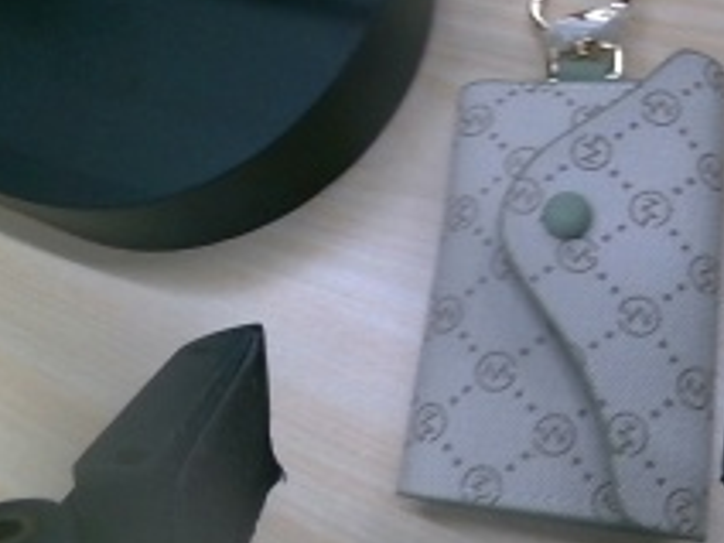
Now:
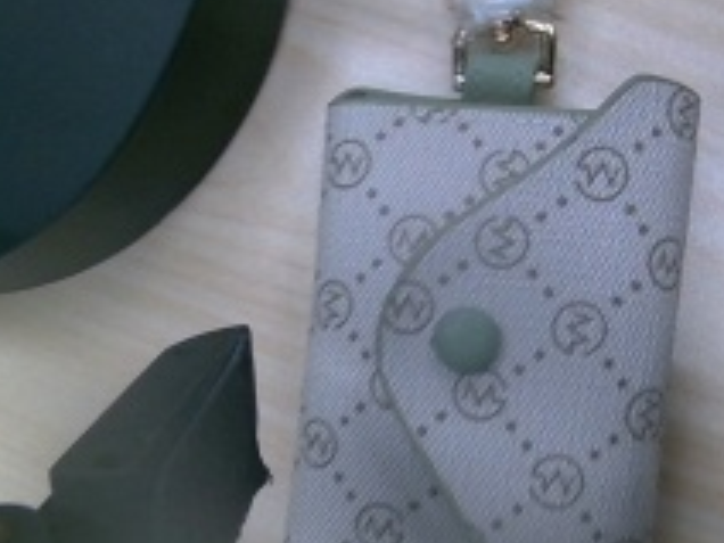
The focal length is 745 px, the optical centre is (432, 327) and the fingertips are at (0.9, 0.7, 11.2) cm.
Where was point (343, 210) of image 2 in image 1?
[471, 150]
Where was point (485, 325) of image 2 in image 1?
[580, 205]
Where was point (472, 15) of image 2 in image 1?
[562, 36]
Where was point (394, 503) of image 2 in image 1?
[508, 351]
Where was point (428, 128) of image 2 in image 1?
[534, 95]
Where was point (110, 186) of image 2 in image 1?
[282, 155]
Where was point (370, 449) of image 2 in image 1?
[489, 308]
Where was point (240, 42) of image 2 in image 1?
[396, 58]
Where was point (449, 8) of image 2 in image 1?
[542, 44]
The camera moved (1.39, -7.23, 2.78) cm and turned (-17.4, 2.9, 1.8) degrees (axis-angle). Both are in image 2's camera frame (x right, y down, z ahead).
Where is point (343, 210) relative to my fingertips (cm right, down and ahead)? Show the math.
Match in image 1: (471, 150)
Lens distortion: small
Corrected for the turn = (471, 150) rotated by (17.4, -2.9, -1.8) degrees = (425, -117)
Disparity in y = -117 - 210 = -327 px
Pixels from centre = -117 - 327 = -444 px
Depth = (focal length · move down - pixels from centre · move ahead) / disparity = (745 · (-7.23) - (-444) · 2.78) / (-327) = (-5386.35 - (-1234.32)) / (-327) = -4152.03 / (-327) = 12.7 cm
Right of the camera = (x - centre x) · depth / focal length = (343 - 432) · 12.7 / 745 = -1.5 cm
Down from the camera = (y - centre y) · depth / focal length = (210 - 327) · 12.7 / 745 = -2.0 cm
From the fingertips = (right, down, depth) - fingertips = (-1.5, -2.0, 12.7) - (0.9, 0.7, 11.2) = (-2.4, -2.7, 1.5) cm
Between the fingers? no
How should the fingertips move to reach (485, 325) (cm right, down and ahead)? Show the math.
Match in image 1: (580, 205)
Lens distortion: small
Corrected for the turn = (580, 205) rotated by (17.4, -2.9, -1.8) degrees = (546, -50)
Disparity in y = -50 - 325 = -375 px
Pixels from centre = -50 - 327 = -377 px
Depth = (focal length · move down - pixels from centre · move ahead) / disparity = (745 · (-7.23) - (-377) · 2.78) / (-375) = (-5386.35 - (-1048.06)) / (-375) = -4338.29 / (-375) = 11.6 cm
Right of the camera = (x - centre x) · depth / focal length = (485 - 432) · 11.6 / 745 = 0.8 cm
Down from the camera = (y - centre y) · depth / focal length = (325 - 327) · 11.6 / 745 = 0.0 cm
From the fingertips = (right, down, depth) - fingertips = (0.8, 0.0, 11.6) - (0.9, 0.7, 11.2) = (-0.1, -0.7, 0.4) cm
Between the fingers? maybe
